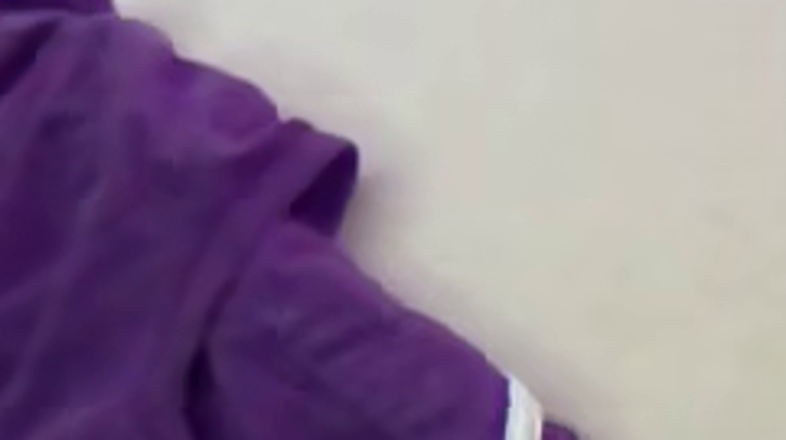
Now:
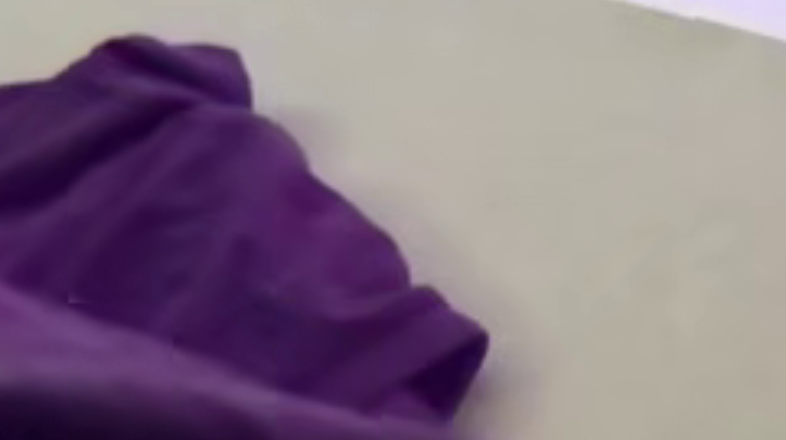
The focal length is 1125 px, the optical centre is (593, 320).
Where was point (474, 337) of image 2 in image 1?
[343, 150]
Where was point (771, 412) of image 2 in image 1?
[613, 157]
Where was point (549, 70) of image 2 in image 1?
out of view
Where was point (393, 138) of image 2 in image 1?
[251, 1]
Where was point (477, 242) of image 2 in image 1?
[338, 73]
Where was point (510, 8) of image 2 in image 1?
out of view
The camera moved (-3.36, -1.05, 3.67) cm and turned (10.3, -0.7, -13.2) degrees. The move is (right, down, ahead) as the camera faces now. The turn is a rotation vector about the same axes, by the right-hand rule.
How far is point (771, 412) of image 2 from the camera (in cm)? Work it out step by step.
In image 1: (613, 157)
Lens distortion: small
Without the rotation = (613, 157) rotated by (-10.3, 0.7, 13.2) degrees = (640, 369)
Parallax in x = 640 − 771 = -131 px
Pixels from centre = 640 − 593 = 47 px
Depth = (focal length × move right − pixels from centre × move ahead) / parallax = (1125 × (-3.36) − 47 × 3.67) / (-131) = (-3780 − 172.49) / (-131) = -3952.49 / (-131) = 30.2 cm
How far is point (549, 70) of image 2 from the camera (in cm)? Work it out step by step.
In image 1: out of view, so can't triangulate
Estimated depth ≈ 43.5 cm
